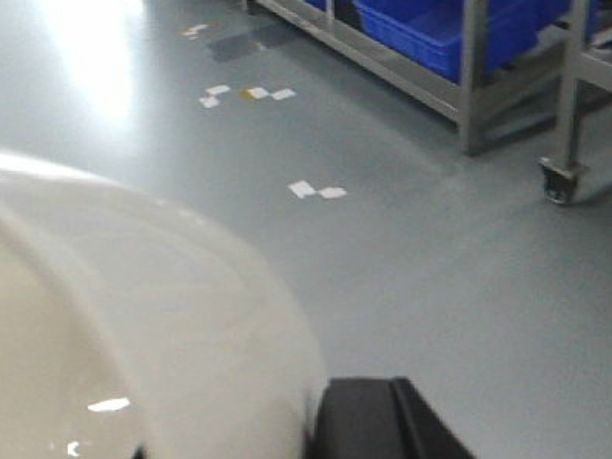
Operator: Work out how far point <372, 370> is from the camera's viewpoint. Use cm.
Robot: 141.9 cm
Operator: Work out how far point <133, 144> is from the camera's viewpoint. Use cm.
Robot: 219.7 cm
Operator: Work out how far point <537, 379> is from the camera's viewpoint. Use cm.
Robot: 136.4 cm
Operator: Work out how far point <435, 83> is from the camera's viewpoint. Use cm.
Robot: 196.7 cm
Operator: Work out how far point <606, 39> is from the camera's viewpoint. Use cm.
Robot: 156.2 cm
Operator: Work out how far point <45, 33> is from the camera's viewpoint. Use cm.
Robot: 293.3 cm
